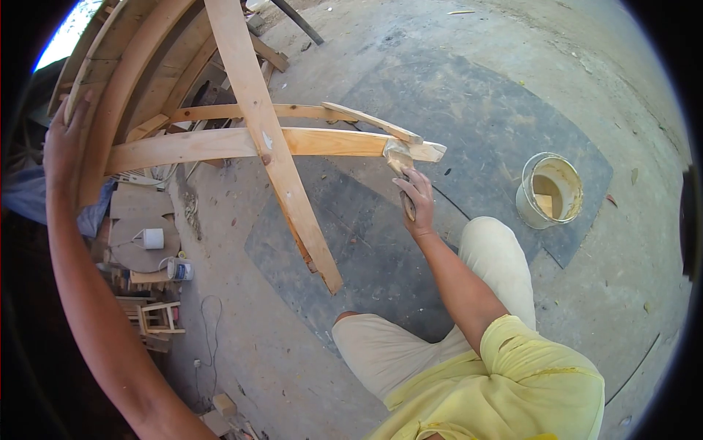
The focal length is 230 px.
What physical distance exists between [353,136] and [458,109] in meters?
0.577

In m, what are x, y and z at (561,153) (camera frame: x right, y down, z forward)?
(0.754, -0.250, 0.521)

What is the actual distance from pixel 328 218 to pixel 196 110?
682 millimetres

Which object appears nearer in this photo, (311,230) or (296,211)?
(296,211)

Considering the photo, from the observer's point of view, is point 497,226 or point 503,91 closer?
point 497,226

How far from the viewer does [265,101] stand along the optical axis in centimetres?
29.5

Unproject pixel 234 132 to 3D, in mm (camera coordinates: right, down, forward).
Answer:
(-195, -152, 322)

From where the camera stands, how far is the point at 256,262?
1104 mm

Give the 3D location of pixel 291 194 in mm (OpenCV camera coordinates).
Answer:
(-110, -53, 410)

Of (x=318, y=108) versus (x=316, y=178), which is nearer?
(x=318, y=108)

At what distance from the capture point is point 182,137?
28.1 cm

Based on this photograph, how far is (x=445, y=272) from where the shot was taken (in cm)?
39.4

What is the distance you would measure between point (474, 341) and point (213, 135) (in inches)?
21.62

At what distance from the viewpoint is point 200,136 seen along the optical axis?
0.293m

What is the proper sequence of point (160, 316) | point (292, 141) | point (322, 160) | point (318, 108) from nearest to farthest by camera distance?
point (292, 141)
point (318, 108)
point (322, 160)
point (160, 316)

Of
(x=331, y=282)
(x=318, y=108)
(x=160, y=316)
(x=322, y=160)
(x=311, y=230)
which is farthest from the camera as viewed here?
(x=160, y=316)

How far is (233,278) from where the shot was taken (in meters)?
1.210

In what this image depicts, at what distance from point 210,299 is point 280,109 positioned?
128.9cm

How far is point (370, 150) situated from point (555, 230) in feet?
2.152

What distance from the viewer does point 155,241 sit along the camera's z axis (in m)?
1.264

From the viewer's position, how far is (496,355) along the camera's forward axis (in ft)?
0.698

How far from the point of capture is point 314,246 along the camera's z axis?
515 millimetres

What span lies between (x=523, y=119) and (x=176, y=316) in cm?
303.1
